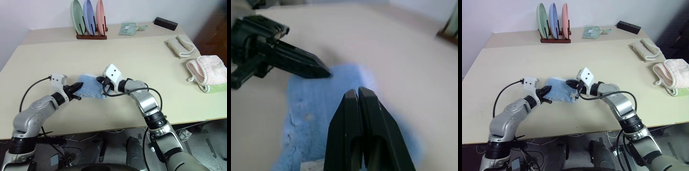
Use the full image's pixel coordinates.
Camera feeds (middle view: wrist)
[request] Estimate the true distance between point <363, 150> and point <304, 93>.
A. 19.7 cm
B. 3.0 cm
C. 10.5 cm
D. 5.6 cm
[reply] C
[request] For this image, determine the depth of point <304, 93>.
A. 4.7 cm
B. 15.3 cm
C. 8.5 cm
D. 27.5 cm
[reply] B
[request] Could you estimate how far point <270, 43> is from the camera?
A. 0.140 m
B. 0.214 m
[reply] A
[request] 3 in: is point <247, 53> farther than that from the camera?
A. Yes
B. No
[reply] A
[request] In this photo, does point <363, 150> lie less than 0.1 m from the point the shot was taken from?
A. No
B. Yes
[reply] B
